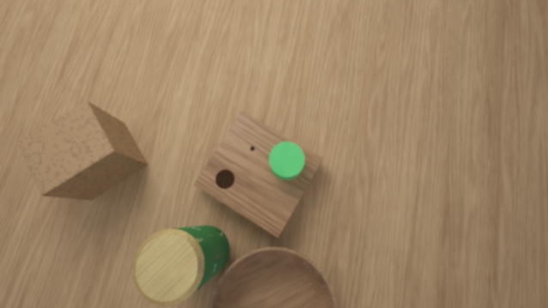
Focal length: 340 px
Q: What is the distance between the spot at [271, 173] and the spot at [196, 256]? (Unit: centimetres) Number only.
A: 14
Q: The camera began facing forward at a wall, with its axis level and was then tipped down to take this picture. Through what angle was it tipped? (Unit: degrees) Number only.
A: 80
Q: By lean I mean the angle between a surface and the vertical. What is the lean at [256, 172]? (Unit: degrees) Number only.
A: 90
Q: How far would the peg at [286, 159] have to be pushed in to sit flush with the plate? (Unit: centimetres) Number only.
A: 3
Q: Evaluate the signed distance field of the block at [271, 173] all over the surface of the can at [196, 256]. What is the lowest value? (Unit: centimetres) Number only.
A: 3
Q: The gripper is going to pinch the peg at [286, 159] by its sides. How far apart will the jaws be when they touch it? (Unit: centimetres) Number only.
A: 4
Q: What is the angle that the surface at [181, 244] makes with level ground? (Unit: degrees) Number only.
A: 0
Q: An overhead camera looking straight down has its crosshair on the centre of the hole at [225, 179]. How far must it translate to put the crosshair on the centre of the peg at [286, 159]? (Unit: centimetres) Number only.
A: 7
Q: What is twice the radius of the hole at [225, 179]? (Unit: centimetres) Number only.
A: 2
